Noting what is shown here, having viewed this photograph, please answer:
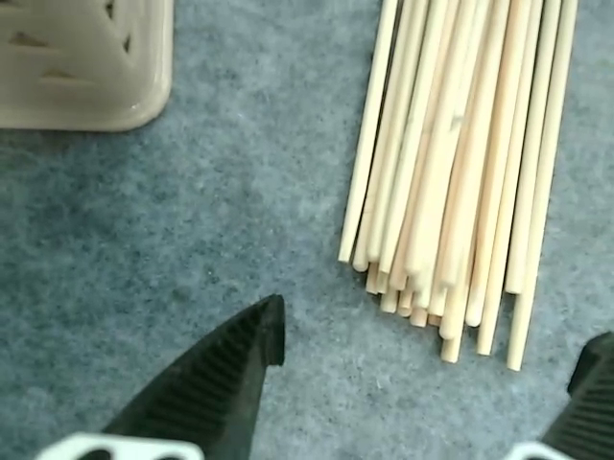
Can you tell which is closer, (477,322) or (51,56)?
(51,56)

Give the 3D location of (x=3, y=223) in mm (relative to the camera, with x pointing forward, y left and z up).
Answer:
(139, 101, 2)

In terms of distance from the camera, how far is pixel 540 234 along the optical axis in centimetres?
15.6

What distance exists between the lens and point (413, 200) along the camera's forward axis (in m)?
0.145

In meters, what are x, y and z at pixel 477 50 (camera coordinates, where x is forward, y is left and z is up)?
(0.153, -0.056, 0.064)

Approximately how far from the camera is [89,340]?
13.7 centimetres

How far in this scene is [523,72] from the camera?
0.161 metres

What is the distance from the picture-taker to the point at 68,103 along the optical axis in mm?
137

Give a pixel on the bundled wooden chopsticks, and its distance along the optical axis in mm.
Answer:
[451, 144], 147 mm

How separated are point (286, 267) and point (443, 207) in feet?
0.189

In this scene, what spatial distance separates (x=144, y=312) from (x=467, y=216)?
0.367 feet

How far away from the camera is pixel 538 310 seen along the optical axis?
158mm

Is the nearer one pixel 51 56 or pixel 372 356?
pixel 51 56

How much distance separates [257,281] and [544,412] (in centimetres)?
11.1

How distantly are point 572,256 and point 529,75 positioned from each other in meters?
0.070

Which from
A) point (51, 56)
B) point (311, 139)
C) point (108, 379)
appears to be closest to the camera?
point (51, 56)

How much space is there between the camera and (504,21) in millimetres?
160

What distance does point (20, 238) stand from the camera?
0.139 meters
